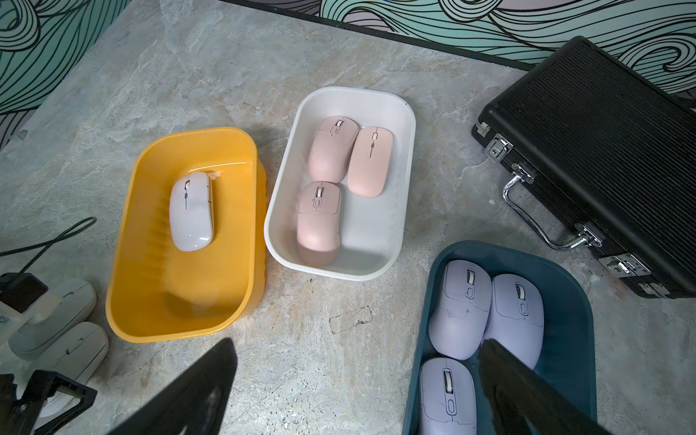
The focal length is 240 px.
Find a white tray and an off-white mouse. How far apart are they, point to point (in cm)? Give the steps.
White tray: at (373, 218), depth ≈ 36.0 cm
Off-white mouse: at (192, 191), depth ≈ 36.4 cm
Difference across the image ≈ 27.3 cm
Depth difference = 36.4 - 36.0 = 0.4 cm
Total distance = √(difference across the image² + depth difference²) = √(27.3² + 0.4²) = 27.3 cm
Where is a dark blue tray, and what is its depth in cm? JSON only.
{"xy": [564, 367], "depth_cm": 26.1}
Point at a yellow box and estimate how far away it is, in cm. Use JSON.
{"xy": [177, 295], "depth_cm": 33.3}
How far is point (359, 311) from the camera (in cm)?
31.8
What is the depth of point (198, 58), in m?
0.46
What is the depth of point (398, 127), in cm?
37.4
